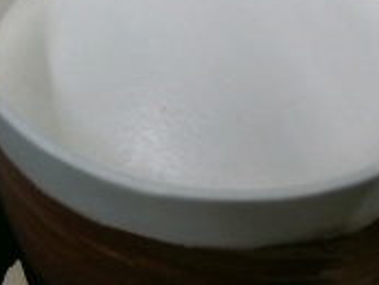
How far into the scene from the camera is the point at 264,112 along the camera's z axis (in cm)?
6.8

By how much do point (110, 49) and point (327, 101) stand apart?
1.32 inches

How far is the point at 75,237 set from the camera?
2.28 inches

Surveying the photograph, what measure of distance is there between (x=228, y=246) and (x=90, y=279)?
20 mm

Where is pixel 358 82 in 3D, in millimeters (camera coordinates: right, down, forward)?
(25, -9, 71)

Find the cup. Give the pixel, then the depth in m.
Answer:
(219, 136), 0.065 m

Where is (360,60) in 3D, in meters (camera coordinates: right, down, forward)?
(0.026, -0.013, 0.074)

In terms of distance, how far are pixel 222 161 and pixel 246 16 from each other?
0.029m

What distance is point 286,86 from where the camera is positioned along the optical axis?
7.1cm

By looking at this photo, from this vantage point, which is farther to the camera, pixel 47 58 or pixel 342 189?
pixel 47 58

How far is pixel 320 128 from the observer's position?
0.067 meters

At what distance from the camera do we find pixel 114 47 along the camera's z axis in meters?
0.074

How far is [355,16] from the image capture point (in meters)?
0.079

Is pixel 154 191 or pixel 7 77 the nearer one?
pixel 154 191

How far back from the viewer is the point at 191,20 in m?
0.078

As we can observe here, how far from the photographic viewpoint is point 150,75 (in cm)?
7.1
